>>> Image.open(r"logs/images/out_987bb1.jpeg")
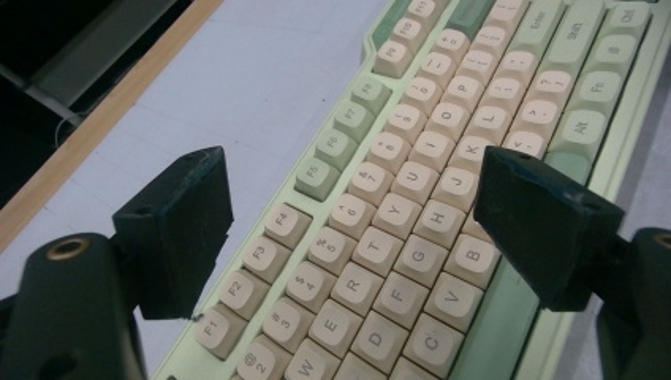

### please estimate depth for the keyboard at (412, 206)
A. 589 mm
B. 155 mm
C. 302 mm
B. 155 mm

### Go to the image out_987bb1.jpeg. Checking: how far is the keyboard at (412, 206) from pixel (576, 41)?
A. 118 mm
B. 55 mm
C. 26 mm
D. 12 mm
A. 118 mm

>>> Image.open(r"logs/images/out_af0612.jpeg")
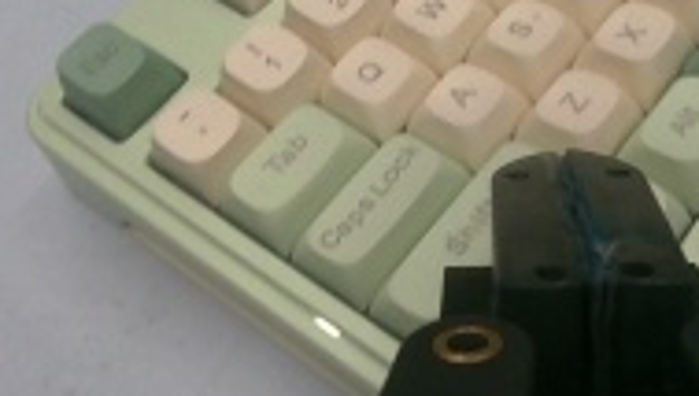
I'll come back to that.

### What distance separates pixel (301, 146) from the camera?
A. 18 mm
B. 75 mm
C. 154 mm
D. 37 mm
C. 154 mm

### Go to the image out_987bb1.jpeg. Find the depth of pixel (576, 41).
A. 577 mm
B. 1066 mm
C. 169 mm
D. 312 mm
C. 169 mm

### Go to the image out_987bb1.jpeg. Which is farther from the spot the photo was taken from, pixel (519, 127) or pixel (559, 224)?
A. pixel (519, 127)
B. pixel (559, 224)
A. pixel (519, 127)

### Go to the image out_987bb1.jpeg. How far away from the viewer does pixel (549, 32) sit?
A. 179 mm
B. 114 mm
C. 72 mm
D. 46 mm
A. 179 mm

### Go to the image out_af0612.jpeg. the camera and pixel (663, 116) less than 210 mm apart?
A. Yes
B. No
A. Yes

